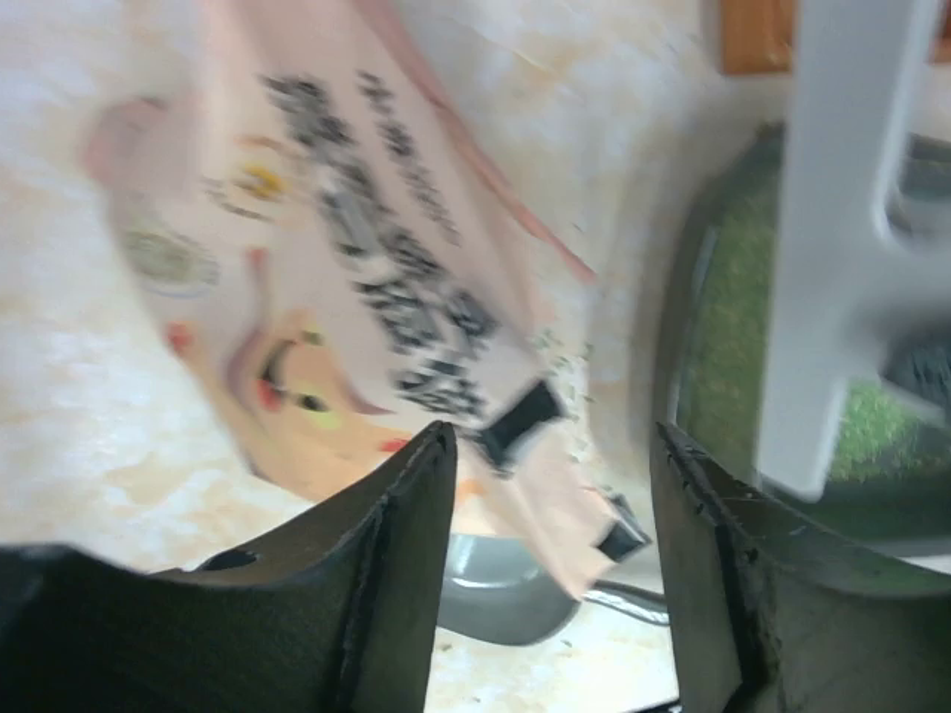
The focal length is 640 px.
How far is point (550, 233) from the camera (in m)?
0.39
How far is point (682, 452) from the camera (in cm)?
12.1
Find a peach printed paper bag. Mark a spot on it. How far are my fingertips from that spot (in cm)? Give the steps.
Where the fingertips would meet: at (553, 440), depth ≈ 14.9 cm
Peach printed paper bag: at (317, 214), depth ≈ 22.1 cm
Forward = object depth - fingertip depth = 22.1 - 14.9 = 7.2 cm
Right of the fingertips ≈ -8.1 cm
Down from the fingertips ≈ -6.8 cm
Total distance = √(forward² + right² + down²) = √(7.2² + (-8.1)² + (-6.8)²) = 12.8 cm
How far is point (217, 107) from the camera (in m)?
0.21
